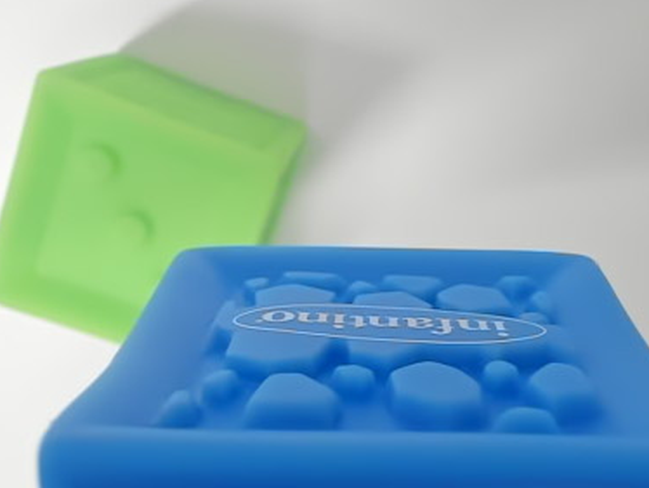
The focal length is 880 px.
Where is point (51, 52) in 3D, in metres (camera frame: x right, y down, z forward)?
(-0.071, -0.050, 0.239)

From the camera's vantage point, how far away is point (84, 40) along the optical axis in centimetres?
23.8

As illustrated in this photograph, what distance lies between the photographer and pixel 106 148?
19.4cm

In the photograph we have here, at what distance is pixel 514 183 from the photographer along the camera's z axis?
0.780 feet

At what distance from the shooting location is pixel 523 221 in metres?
0.241

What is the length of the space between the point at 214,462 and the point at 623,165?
0.190 metres

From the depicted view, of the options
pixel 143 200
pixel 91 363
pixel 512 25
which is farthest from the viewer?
pixel 91 363

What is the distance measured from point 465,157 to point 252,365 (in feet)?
0.539

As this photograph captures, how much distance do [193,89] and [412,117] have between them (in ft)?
0.188

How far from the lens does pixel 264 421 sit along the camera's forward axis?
7.6 cm

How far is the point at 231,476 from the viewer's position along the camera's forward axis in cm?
7.1

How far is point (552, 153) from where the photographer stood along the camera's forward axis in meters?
0.234

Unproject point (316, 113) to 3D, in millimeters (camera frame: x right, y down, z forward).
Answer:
(-2, -35, 238)

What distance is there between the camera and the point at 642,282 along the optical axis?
0.794ft

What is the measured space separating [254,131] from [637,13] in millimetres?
103

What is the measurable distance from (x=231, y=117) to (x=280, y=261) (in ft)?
0.366

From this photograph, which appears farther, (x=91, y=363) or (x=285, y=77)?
(x=91, y=363)

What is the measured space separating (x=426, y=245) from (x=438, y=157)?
0.083 ft

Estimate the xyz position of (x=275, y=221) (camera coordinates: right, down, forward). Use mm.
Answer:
(-13, -6, 231)

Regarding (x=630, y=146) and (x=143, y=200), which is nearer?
(x=143, y=200)

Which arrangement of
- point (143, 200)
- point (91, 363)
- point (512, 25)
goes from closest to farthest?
point (143, 200) → point (512, 25) → point (91, 363)

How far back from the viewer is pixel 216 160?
0.632 ft

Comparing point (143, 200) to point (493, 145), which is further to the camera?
point (493, 145)
